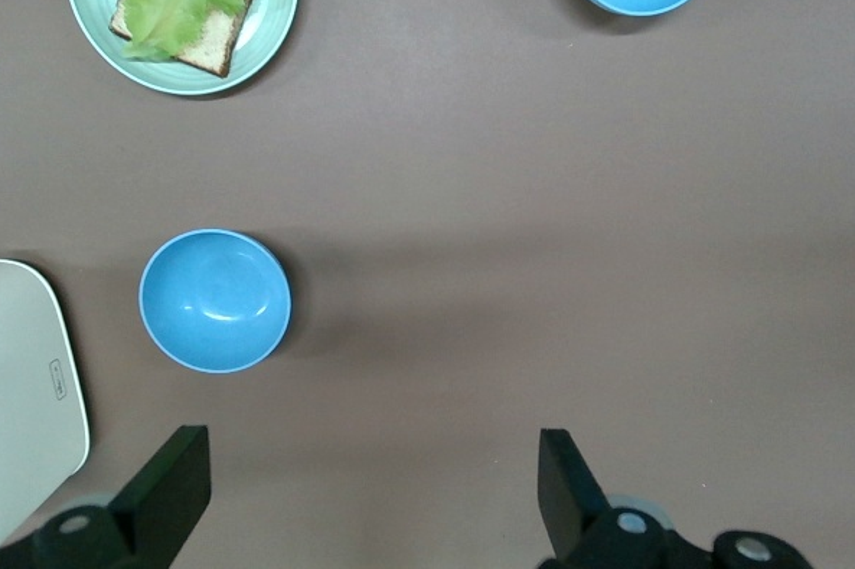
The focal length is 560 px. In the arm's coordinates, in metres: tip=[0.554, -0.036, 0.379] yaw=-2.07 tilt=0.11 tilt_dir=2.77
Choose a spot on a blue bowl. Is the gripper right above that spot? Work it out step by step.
Blue bowl: pixel (214, 288)
Where the gripper would land: (395, 215)
Offset right in the picture ≈ -0.178 m
Offset up in the picture ≈ -0.065 m
Picture right, in the arm's axes = (cos(yaw), sin(yaw)) = (cos(-2.07), sin(-2.07)) = (-0.479, -0.878)
Picture up, in the arm's axes = (-sin(yaw), cos(yaw)) = (0.878, -0.479)
Move = offset right × picture right + offset up × picture up = -0.178 × (-0.479, -0.878) + (-0.065) × (0.878, -0.479) = (0.028, 0.187) m
Target = tip + move = (0.554, -0.036) + (0.028, 0.187) = (0.582, 0.151) m
Length of the move = √(0.028² + 0.187²) = 0.189 m
Lined up (within 0.02 m)? 0.189 ≥ 0.02, so no
